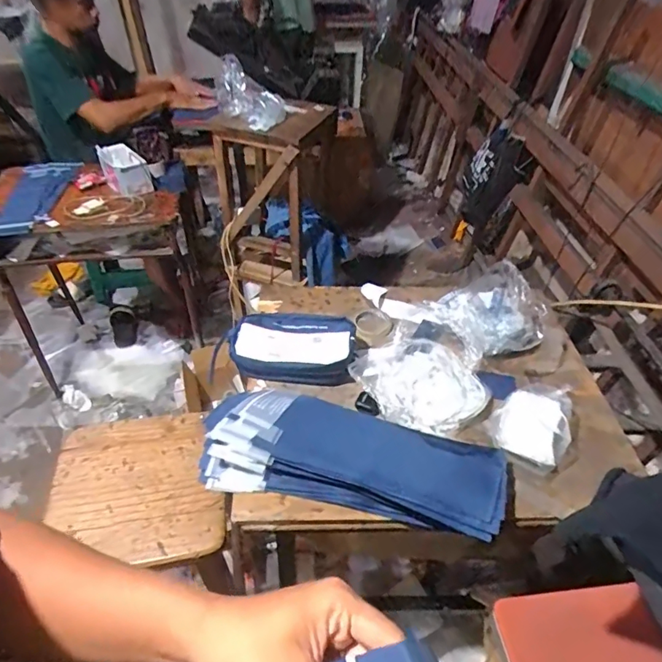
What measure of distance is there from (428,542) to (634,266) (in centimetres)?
98.4

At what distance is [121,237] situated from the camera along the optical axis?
5.213 ft

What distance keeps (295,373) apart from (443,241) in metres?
1.999

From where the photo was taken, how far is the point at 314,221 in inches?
65.47

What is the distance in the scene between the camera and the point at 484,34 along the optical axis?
2404mm

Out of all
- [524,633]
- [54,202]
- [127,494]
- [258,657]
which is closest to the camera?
[258,657]

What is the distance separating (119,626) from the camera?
308 mm

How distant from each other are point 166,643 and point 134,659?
33 mm

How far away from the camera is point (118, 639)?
12.18 inches

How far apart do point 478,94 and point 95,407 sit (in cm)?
224.9

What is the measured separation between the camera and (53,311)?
2462 millimetres

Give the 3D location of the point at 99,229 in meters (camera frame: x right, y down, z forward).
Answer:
(-0.749, -0.329, 1.529)

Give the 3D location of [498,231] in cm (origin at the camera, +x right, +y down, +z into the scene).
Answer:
(82.7, -49.1, 232.4)

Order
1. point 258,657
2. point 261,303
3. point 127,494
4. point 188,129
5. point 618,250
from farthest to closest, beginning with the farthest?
point 188,129, point 618,250, point 261,303, point 127,494, point 258,657

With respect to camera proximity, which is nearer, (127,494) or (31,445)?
(127,494)

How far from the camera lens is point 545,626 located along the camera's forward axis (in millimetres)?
550

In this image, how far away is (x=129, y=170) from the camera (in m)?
1.517

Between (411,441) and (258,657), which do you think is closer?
(258,657)

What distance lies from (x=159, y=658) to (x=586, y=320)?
1.253m

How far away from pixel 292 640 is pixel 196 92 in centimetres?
195.6

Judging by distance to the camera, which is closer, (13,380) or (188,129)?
(188,129)

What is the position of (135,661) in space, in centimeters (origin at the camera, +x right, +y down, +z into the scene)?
(-12.8, 21.6, 30.9)

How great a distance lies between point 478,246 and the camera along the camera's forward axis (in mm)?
2450
